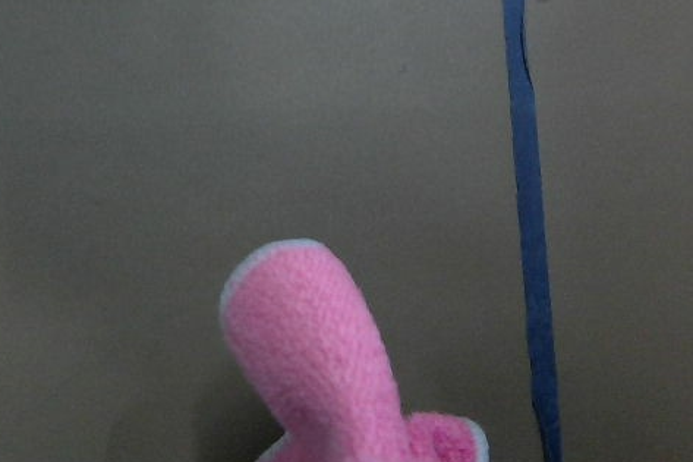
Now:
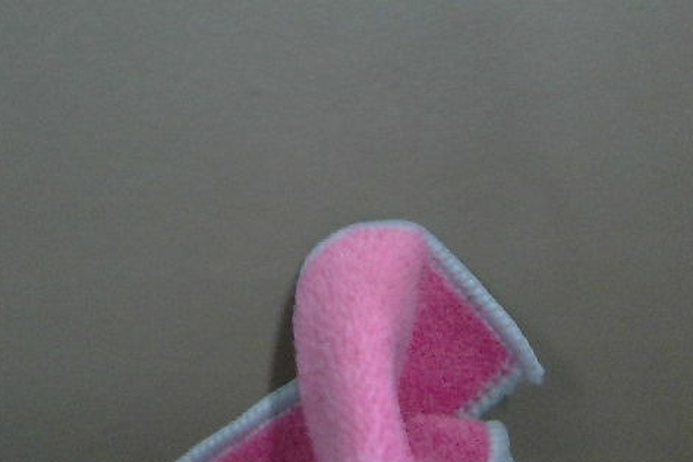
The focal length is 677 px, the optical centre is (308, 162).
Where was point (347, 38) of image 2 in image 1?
[158, 146]
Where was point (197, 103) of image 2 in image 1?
[54, 193]
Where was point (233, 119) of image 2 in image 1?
[79, 203]
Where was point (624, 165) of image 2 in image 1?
[363, 228]
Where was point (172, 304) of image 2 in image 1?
[33, 338]
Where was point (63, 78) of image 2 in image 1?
out of view
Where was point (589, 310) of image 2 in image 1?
hidden
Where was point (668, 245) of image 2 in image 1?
[402, 288]
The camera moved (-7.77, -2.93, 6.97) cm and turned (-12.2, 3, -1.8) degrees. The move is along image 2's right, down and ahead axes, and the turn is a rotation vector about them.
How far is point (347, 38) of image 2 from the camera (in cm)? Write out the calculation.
In image 1: (158, 146)
Lens distortion: small
Corrected for the turn = (158, 146) rotated by (12.2, -3, 1.8) degrees = (118, -8)
Disparity in x = 118 - 347 = -229 px
Pixels from centre = 118 - 308 = -190 px
Depth = (focal length * move right - pixels from centre * move ahead) / disparity = (677 * (-7.77) - (-190) * 6.97) / (-229) = (-5260.29 - (-1324.3)) / (-229) = -3935.99 / (-229) = 17.2 cm
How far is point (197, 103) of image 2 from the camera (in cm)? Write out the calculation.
In image 1: (54, 193)
Lens distortion: small
Corrected for the turn = (54, 193) rotated by (12.2, -3, 1.8) degrees = (10, 38)
Disparity in x = 10 - 197 = -187 px
Pixels from centre = 10 - 308 = -298 px
Depth = (focal length * move right - pixels from centre * move ahead) / disparity = (677 * (-7.77) - (-298) * 6.97) / (-187) = (-5260.29 - (-2077.06)) / (-187) = -3183.23 / (-187) = 17.0 cm
